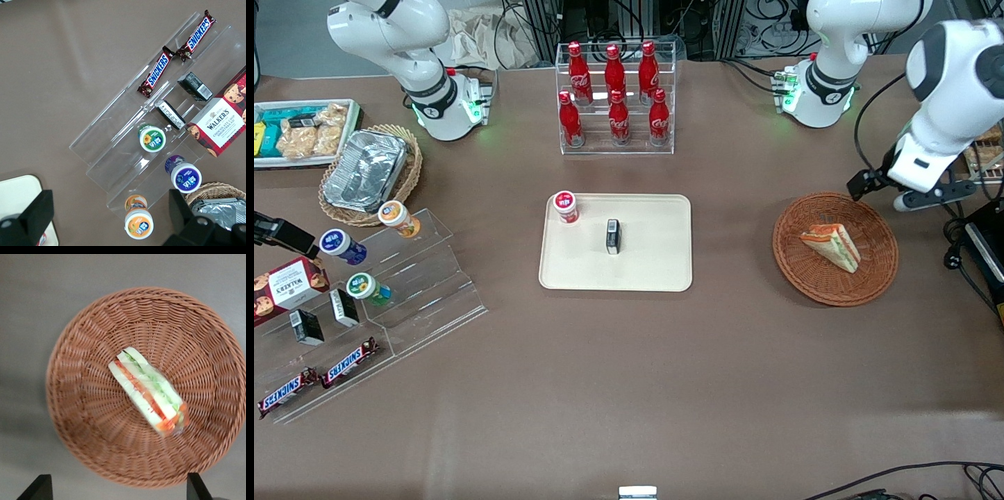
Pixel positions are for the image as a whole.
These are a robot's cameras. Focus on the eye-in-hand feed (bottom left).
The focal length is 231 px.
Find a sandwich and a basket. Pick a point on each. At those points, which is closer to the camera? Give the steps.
Sandwich: at (148, 391), depth ≈ 28.3 cm
Basket: at (83, 361), depth ≈ 36.3 cm
Comparison: 28.3 < 36.3
Closer to the camera: sandwich
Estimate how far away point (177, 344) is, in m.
0.36
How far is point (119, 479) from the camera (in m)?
0.36
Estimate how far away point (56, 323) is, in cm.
36.8
